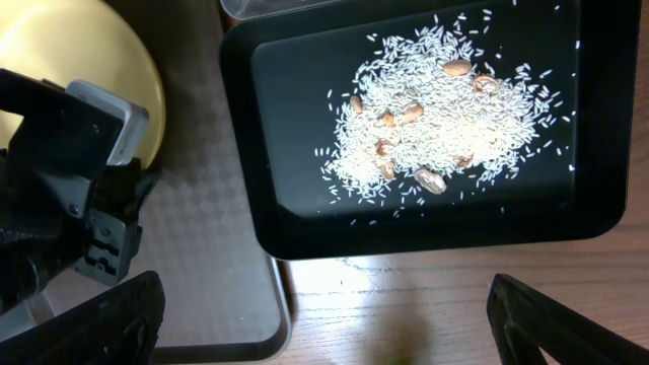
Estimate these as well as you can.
To center on the black tray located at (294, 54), the arm must translate left.
The gripper's remaining advance to be level with the black tray is 0.21 m.
In the wrist view, the vertical jog that puts the tool tip in line with the black tray is 0.05 m up.
